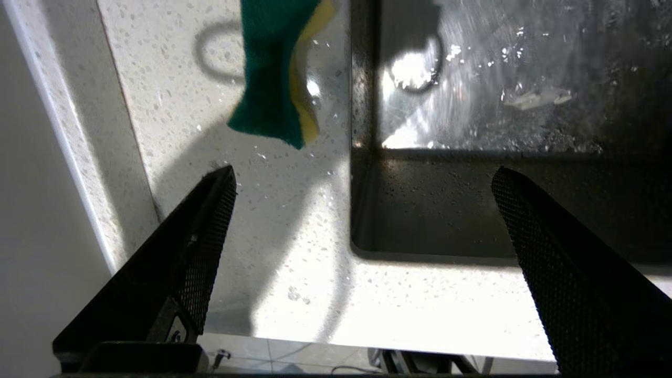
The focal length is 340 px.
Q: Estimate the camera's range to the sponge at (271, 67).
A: 190 mm
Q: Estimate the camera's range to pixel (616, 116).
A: 395 mm
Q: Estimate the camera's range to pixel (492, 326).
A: 288 mm
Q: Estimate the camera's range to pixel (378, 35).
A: 390 mm
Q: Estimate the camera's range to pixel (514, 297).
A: 273 mm
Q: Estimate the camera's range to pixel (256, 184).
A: 250 mm
